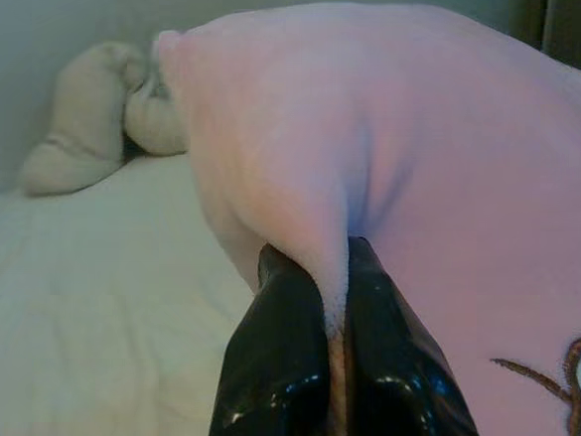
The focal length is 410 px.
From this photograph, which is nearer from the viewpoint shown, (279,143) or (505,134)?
(279,143)

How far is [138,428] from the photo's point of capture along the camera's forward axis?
371 millimetres

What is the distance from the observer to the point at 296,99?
11.2cm

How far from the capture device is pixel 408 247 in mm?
116

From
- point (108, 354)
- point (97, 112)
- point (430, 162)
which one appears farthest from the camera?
point (97, 112)

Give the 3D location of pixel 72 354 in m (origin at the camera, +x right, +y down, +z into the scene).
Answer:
(-0.257, 0.160, 0.474)

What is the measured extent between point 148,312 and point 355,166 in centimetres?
47.6

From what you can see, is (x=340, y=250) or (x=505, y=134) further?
(x=505, y=134)

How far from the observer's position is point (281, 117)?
0.10 meters

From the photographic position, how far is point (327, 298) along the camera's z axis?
68 mm

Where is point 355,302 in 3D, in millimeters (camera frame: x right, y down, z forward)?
(10, 14, 65)

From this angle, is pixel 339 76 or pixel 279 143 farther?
pixel 339 76

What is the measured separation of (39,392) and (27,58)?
833 mm

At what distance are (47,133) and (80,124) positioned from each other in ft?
0.53

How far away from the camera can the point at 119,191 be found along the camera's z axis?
0.87 m

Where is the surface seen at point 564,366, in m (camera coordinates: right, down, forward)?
(0.068, 0.037, 0.101)

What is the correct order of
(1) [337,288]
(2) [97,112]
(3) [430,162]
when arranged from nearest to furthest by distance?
(1) [337,288]
(3) [430,162]
(2) [97,112]

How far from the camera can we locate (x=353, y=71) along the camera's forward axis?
0.13m

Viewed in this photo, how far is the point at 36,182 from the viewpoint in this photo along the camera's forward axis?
903mm

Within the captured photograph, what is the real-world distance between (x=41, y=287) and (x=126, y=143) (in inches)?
20.19

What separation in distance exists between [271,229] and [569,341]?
0.283 ft

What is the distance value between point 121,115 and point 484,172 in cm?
98.3

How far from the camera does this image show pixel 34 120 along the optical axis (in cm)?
100.6
